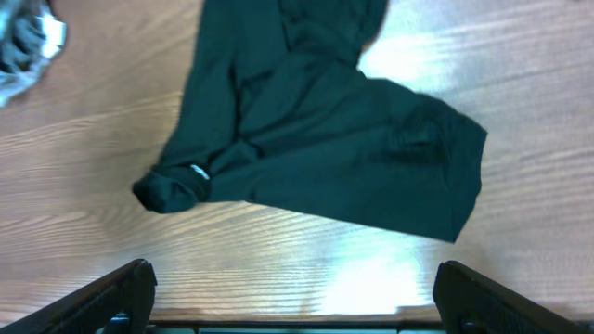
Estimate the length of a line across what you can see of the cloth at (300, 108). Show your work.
Physical size ≈ 38.5 cm
Edges: (182, 97), (479, 126)
Apparent size = √((479 − 182)² + (126 − 97)²) = 298 px
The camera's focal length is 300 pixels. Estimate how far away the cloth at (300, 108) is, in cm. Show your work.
Distance = focal length × physical size / apparent size = 300 × 38.5 / 298 = 38.8 cm
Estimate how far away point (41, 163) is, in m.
0.549
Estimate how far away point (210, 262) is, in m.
0.476
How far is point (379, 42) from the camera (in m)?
0.376
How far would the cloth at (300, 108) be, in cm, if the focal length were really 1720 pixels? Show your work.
Distance = focal length × physical size / apparent size = 1720 × 38.5 / 298 = 222.2 cm
